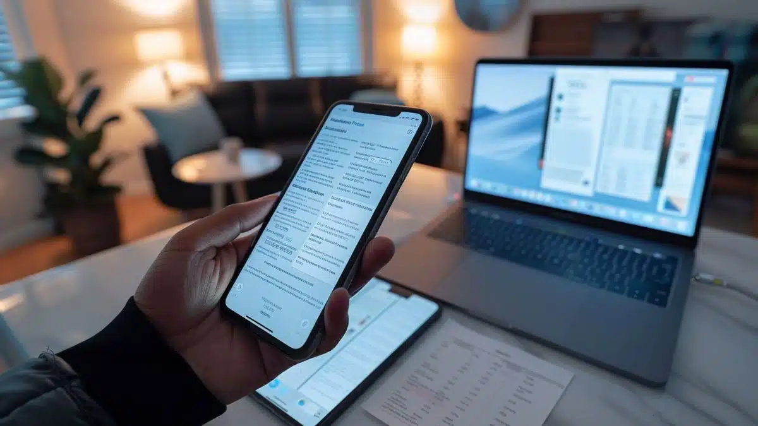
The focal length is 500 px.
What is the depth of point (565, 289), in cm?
37.1
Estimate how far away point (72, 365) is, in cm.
27.5
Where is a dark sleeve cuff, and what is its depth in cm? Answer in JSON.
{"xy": [140, 375], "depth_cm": 28.1}
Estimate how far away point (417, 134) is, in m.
0.32
